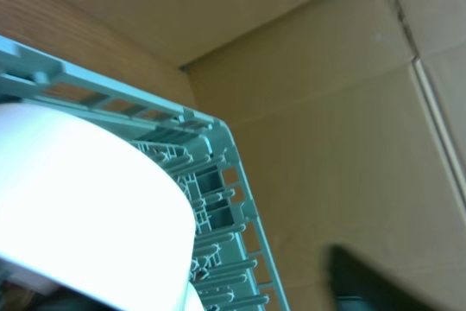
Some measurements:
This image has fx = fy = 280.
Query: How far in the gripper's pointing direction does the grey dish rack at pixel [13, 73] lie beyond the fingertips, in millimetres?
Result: 106 mm
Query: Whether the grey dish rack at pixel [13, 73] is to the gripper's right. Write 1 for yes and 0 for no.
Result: 0
